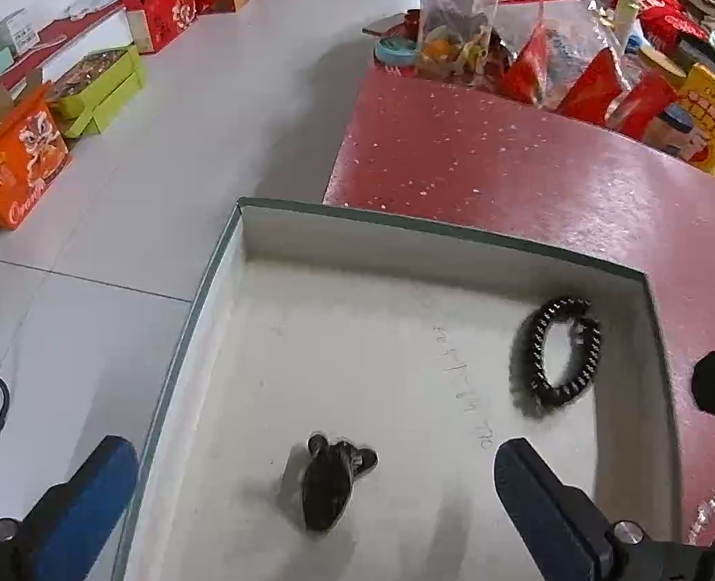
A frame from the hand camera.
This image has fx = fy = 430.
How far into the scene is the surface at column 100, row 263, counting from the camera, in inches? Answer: approximately 35 in
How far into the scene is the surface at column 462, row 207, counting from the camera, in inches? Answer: approximately 10 in
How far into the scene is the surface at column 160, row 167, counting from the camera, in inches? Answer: approximately 43 in
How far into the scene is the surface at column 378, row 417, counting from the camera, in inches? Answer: approximately 7 in
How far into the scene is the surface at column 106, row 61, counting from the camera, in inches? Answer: approximately 46 in
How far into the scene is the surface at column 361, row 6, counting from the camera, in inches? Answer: approximately 74 in
